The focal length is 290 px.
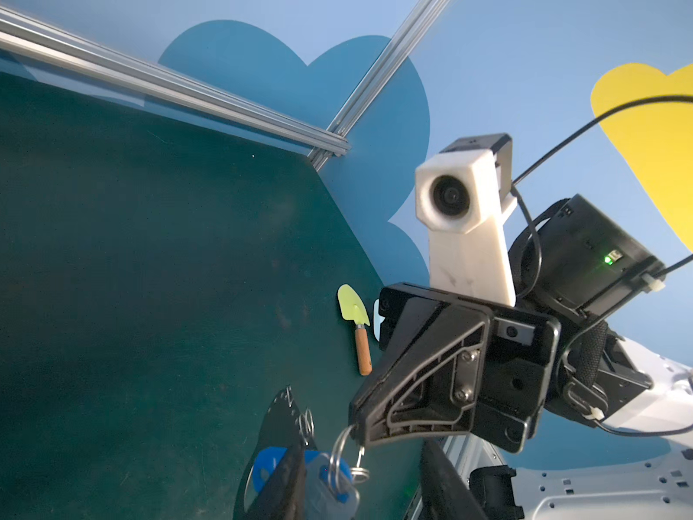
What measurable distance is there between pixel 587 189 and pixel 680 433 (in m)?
0.45

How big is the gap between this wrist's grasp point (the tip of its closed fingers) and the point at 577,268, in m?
0.17

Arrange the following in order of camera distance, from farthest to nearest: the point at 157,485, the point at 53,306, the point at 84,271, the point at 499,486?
1. the point at 499,486
2. the point at 84,271
3. the point at 53,306
4. the point at 157,485

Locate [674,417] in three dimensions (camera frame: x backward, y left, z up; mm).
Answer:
(-199, -252, -112)

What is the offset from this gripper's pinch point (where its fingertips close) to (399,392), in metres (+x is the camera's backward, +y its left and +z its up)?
(-0.024, -0.017, 0.008)

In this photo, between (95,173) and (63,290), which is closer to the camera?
(63,290)

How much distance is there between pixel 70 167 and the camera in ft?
1.23

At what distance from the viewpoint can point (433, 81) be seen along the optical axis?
65.8 centimetres

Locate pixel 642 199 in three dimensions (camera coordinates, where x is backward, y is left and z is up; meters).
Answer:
(-0.489, -0.516, 0.098)

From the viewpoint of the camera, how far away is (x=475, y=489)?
1.257ft

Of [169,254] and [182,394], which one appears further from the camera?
[169,254]

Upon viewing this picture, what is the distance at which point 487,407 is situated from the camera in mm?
141

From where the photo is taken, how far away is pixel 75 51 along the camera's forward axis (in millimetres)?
365

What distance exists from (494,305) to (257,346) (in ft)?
1.09

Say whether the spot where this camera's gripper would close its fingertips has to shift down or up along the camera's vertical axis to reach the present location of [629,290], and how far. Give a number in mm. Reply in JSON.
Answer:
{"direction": "up", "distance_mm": 42}

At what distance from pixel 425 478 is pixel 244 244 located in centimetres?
45.3

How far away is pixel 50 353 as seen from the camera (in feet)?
0.87

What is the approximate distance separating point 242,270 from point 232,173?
7.82 inches

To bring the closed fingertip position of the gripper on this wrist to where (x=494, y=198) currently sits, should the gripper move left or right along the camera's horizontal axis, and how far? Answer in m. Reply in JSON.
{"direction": "right", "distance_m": 0.060}

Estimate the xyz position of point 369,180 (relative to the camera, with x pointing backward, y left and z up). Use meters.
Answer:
(-0.759, -0.061, 0.184)

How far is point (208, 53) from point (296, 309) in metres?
0.39

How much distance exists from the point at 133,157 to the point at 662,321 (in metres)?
0.90

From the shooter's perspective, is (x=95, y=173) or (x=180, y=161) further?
(x=180, y=161)

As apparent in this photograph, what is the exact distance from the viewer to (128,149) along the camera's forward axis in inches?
17.42

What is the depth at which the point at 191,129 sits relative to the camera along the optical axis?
1.810ft

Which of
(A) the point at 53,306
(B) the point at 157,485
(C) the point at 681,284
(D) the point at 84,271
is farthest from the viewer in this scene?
(C) the point at 681,284

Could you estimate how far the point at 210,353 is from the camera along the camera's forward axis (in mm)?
354
